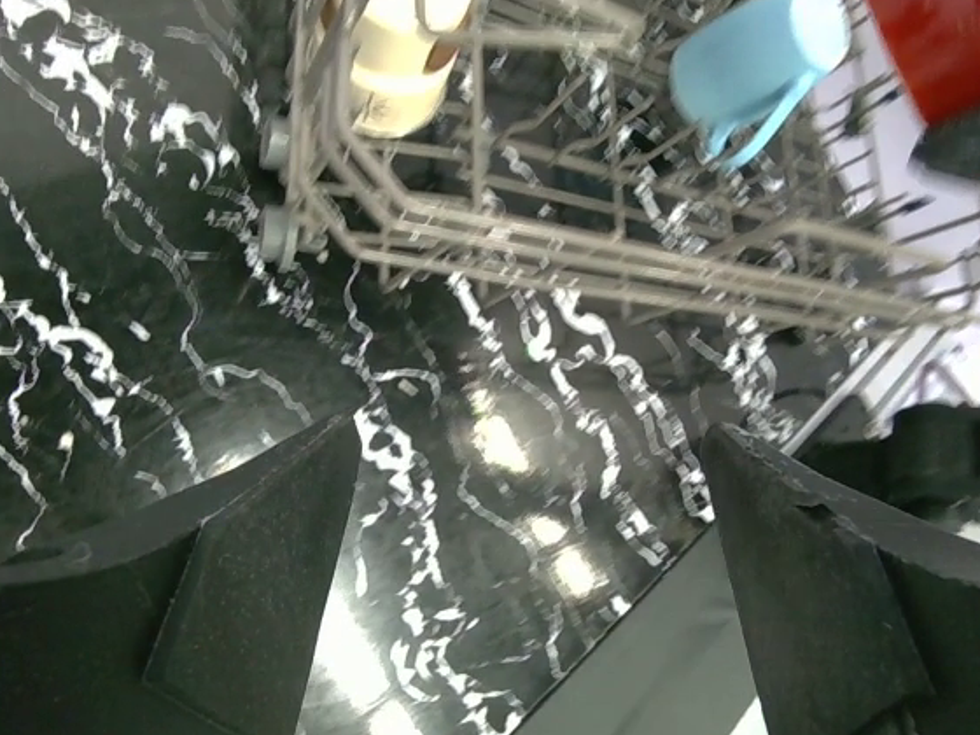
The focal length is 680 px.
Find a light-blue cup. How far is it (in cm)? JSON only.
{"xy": [753, 63], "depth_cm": 47.3}
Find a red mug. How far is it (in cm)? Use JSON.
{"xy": [975, 2], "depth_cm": 24.7}
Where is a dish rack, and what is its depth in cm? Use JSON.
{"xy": [574, 186], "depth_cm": 50.3}
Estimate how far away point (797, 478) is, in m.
0.106
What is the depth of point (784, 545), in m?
0.103
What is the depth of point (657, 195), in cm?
54.7
